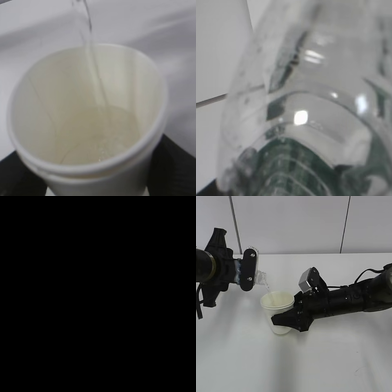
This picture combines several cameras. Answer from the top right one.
Estimate the camera's range to the spot at pixel 209,63. Measure in cm. A rough figure will do.
38

In this picture, how far from the camera is the spot at pixel 206,98? Measure in cm. A rough figure will do.
38

What's the distance from my viewpoint to the spot at pixel 239,29? Measure in cm. A rough figure will do.
40

I want to know how far the spot at pixel 253,1 is from the camera. Measure in cm. A rough figure will do.
38

